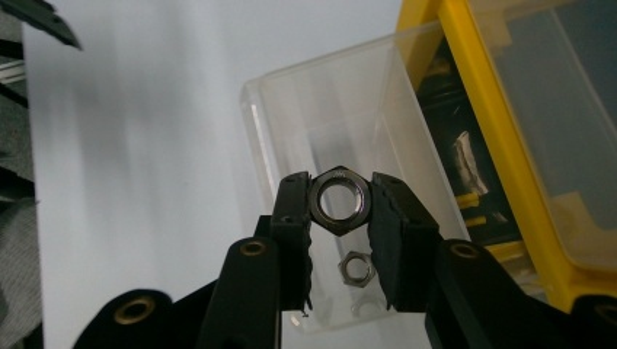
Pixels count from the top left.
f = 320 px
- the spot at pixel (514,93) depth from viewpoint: 118mm.
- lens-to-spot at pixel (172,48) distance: 284mm.
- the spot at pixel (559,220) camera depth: 105mm.
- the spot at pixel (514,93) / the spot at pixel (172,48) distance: 273mm.
